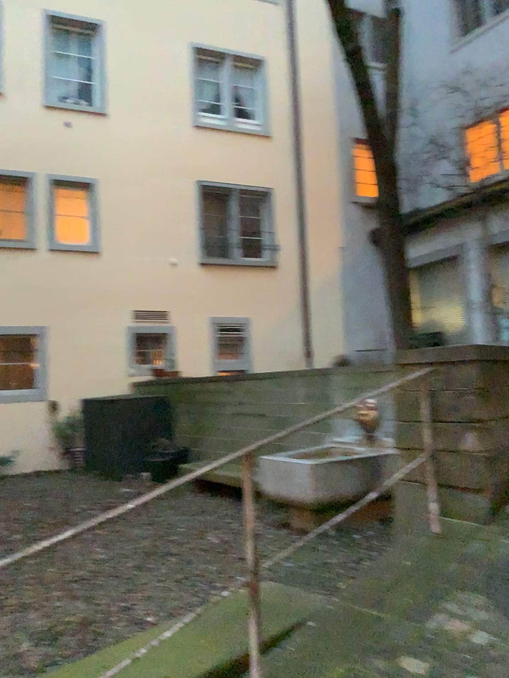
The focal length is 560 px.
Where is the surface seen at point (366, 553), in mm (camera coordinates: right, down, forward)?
(767, 1515, 3836)

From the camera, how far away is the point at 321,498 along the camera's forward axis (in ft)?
15.0

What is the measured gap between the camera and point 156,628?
2693 millimetres

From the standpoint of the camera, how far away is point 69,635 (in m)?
3.15

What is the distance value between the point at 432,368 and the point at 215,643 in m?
1.72

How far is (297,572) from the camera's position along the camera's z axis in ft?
11.5

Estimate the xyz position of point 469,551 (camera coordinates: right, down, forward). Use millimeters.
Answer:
(956, 972, 2492)

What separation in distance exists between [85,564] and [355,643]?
2.85 m

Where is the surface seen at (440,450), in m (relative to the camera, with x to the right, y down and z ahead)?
(0.99, 0.63, 2.97)

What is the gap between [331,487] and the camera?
14.9 ft

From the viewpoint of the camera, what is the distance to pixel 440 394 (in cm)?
301

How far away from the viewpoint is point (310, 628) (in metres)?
2.19

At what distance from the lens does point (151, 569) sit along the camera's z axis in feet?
13.3

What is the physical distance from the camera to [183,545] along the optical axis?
4527mm
